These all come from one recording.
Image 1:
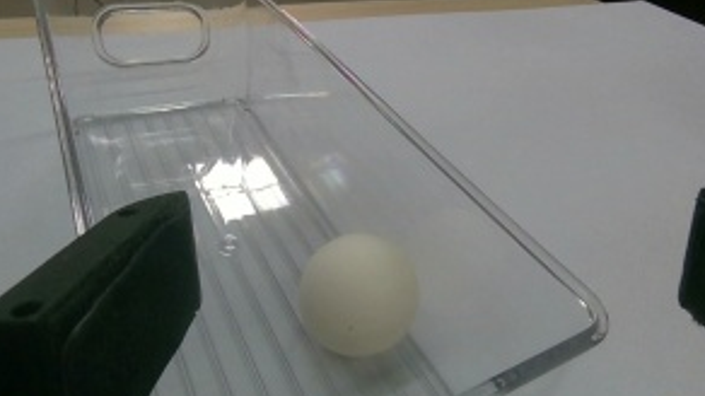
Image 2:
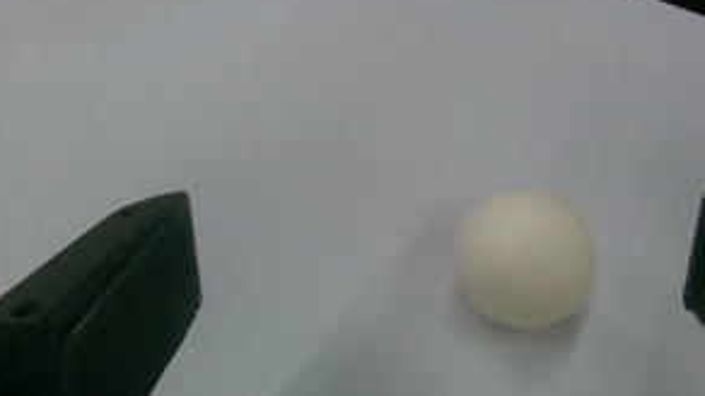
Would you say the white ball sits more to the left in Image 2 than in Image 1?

no

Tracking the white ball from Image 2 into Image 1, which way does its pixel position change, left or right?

left

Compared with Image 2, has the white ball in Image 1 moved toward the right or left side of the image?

left

